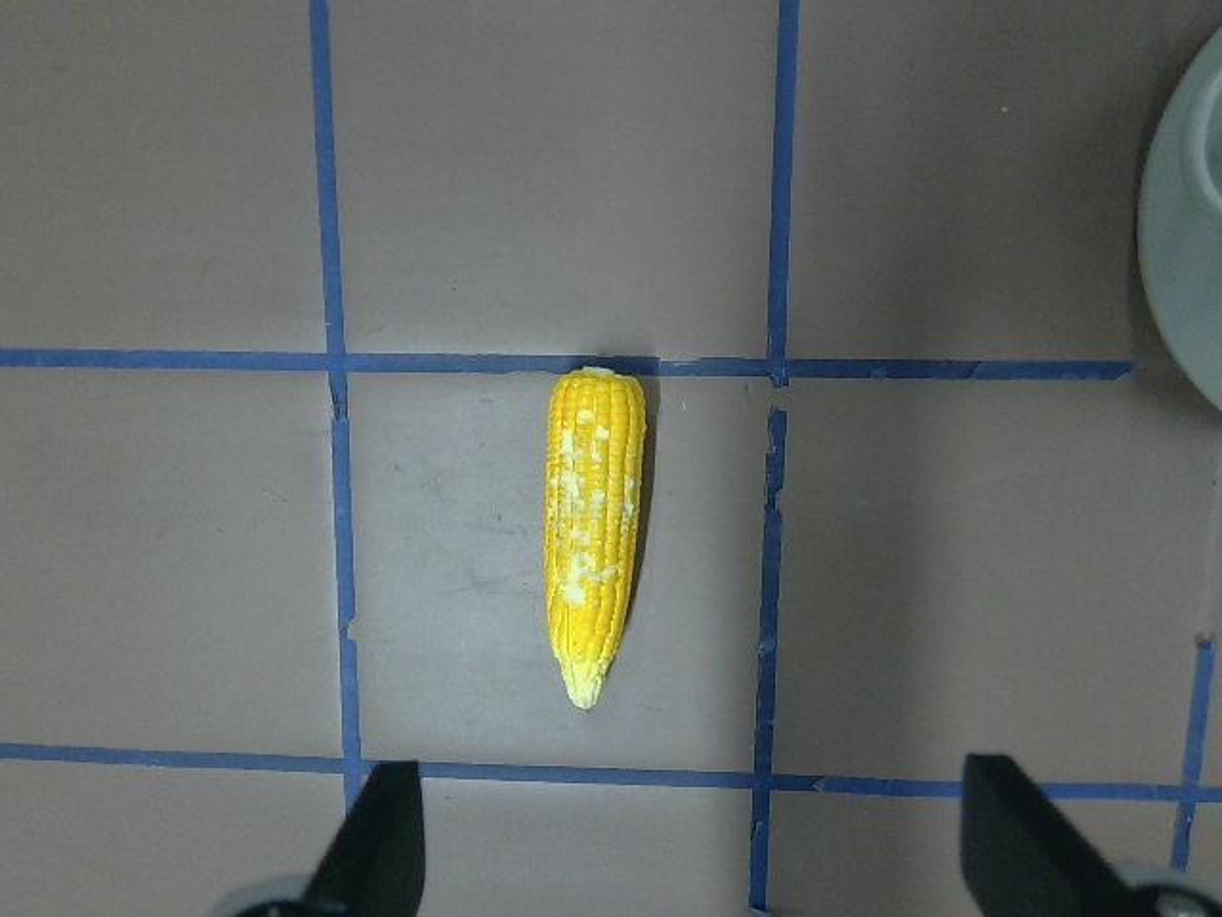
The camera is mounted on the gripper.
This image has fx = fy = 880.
the corn width across (millimeters): 46
max dimension of the corn (millimeters): 186
